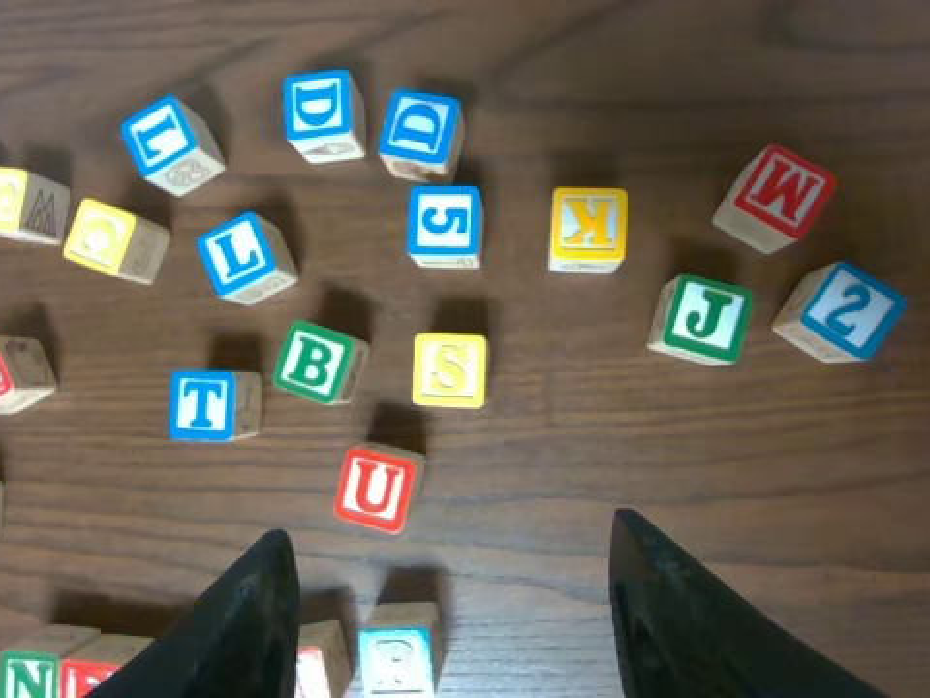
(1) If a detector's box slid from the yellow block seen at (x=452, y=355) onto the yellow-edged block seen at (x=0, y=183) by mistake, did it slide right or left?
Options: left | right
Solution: left
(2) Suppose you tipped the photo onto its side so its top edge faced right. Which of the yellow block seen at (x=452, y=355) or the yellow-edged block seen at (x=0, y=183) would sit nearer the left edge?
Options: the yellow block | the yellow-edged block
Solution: the yellow block
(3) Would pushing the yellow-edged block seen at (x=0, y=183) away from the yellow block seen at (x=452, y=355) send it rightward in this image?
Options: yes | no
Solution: no
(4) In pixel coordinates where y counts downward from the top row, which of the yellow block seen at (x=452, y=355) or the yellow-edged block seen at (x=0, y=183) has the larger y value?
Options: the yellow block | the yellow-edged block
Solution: the yellow block
